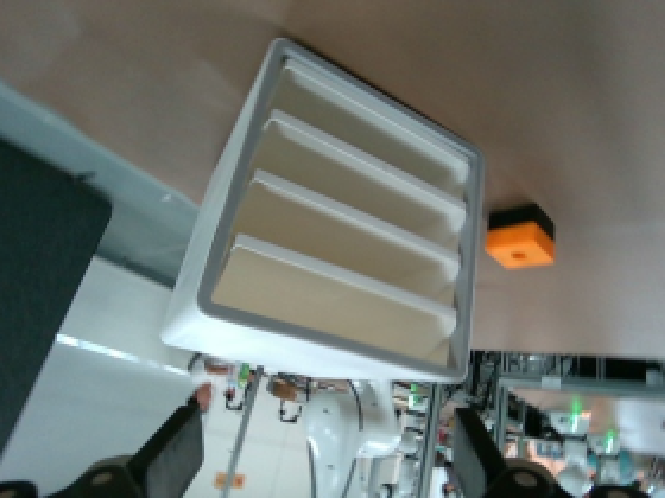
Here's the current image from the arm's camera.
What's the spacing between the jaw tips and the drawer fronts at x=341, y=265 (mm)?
271
